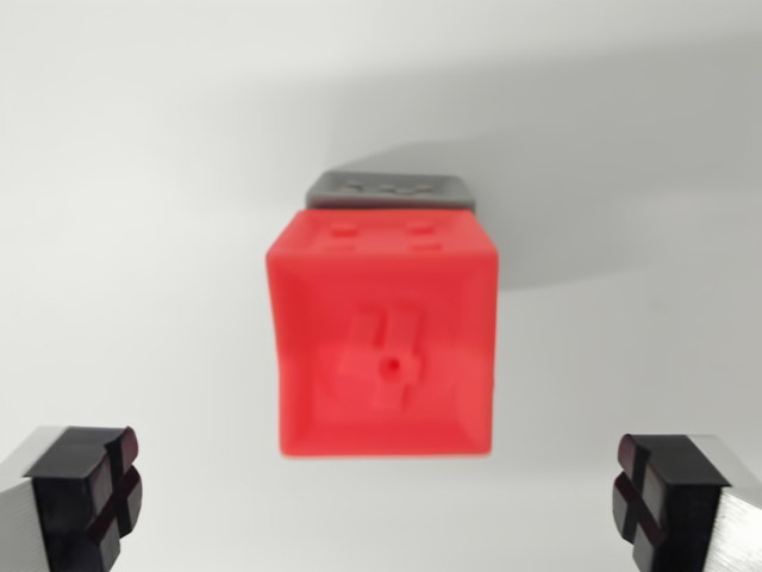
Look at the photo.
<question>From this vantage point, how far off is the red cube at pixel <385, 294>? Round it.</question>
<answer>about 14 centimeters</answer>
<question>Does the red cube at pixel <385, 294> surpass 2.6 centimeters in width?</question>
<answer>yep</answer>
